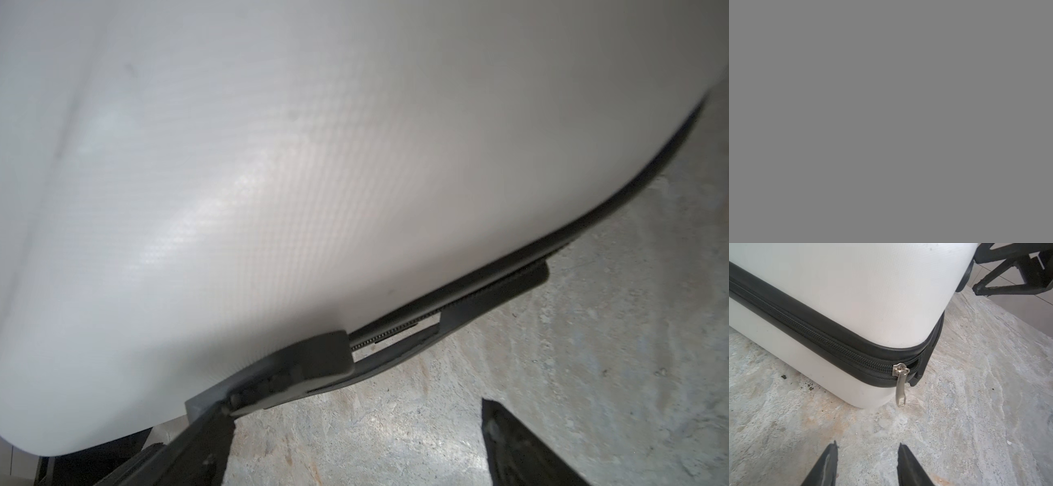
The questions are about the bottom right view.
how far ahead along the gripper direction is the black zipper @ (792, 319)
7.4 cm
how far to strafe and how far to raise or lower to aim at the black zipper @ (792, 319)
left by 6.1 cm, up by 5.2 cm
